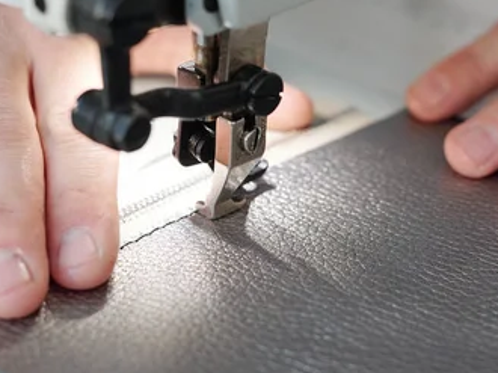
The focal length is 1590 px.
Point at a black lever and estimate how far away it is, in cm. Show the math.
Location: (174, 104)
Edge pixels: (74, 126), (282, 86)
Span in the image = √((282 - 74)² + (126 - 86)²) = 212 px
Real span ≈ 5.3 cm
Depth = focal length · real span / span in the image = 1590 · 5.3 / 212 = 39.8 cm
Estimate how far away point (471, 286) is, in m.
0.428
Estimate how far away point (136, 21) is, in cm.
37.6
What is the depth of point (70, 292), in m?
0.416
